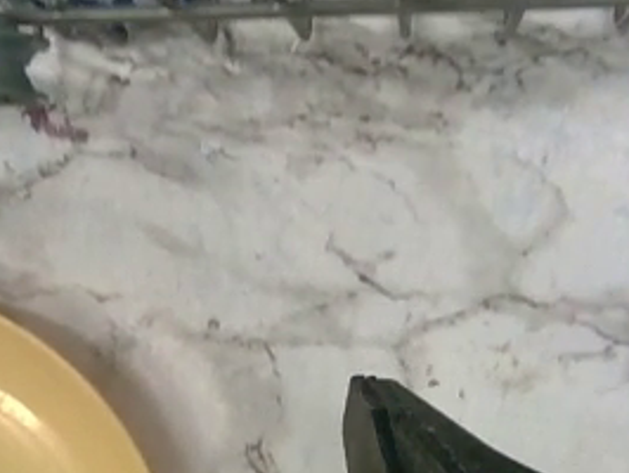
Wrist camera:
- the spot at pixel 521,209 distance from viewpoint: 0.29 meters
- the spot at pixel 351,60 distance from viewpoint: 0.29 meters
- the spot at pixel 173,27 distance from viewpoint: 0.30 meters
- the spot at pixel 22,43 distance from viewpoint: 0.22 meters
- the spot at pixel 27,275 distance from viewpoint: 0.31 meters
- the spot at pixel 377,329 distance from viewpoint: 0.30 meters
